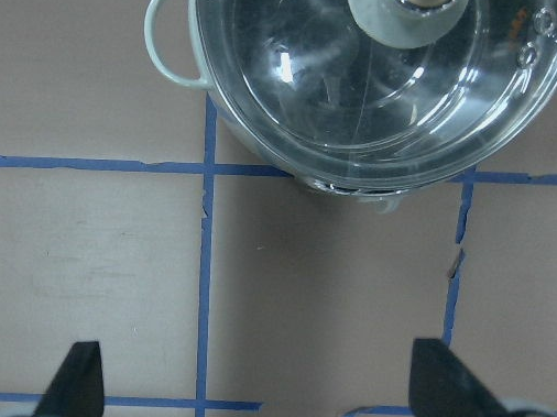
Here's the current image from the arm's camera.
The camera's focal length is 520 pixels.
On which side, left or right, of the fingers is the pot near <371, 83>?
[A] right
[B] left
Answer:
[A] right
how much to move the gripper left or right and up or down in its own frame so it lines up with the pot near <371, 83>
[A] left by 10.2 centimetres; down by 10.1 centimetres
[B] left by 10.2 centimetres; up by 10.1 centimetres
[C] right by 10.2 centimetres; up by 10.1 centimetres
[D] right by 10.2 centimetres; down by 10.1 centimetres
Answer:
[C] right by 10.2 centimetres; up by 10.1 centimetres
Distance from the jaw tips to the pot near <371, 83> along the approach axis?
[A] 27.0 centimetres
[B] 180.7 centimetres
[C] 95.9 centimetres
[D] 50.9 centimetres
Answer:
[A] 27.0 centimetres
